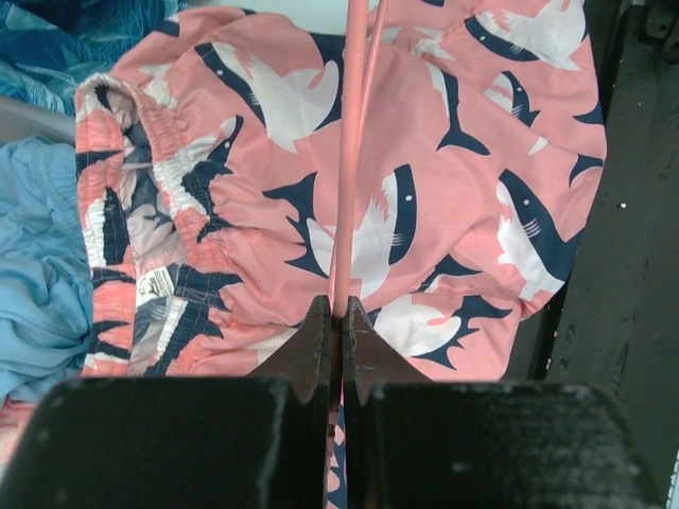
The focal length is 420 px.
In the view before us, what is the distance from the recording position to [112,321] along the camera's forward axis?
0.286 meters

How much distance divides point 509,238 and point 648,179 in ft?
0.526

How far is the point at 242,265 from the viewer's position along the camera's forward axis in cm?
28.0

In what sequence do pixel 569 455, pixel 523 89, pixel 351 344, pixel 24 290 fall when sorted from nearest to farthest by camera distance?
pixel 569 455
pixel 351 344
pixel 24 290
pixel 523 89

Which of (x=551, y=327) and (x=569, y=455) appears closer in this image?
(x=569, y=455)

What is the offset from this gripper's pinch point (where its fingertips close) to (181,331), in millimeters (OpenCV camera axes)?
(-106, 32, 126)

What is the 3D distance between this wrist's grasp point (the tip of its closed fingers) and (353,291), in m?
0.142

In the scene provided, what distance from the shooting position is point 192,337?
278 mm

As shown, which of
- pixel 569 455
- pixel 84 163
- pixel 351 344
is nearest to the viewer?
pixel 569 455

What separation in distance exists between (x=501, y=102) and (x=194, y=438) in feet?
1.269

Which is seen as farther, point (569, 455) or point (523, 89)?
point (523, 89)

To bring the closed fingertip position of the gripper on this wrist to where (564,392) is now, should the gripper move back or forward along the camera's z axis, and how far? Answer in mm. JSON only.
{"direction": "back", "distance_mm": 115}

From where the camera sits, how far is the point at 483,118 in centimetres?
31.4

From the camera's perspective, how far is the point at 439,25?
0.387m

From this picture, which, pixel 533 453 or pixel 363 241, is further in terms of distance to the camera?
pixel 363 241

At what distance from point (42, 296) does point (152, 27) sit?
26.4 cm

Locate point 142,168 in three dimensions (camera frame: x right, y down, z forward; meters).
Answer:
(-0.141, -0.063, 0.290)

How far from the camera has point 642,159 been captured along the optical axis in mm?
370

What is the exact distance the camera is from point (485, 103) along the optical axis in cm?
31.3

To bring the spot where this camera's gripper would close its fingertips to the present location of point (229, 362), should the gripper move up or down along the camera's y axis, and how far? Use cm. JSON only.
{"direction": "down", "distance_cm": 5.5}

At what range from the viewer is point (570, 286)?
0.369 meters

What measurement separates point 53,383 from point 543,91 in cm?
46.1

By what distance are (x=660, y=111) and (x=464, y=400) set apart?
0.459 meters

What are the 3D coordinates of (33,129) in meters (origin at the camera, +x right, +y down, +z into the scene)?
(-0.252, -0.104, 0.333)

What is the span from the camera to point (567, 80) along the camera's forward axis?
357 mm

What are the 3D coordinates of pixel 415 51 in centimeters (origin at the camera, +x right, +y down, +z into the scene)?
(6.5, -18.5, 37.0)

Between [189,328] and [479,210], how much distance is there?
0.222 m
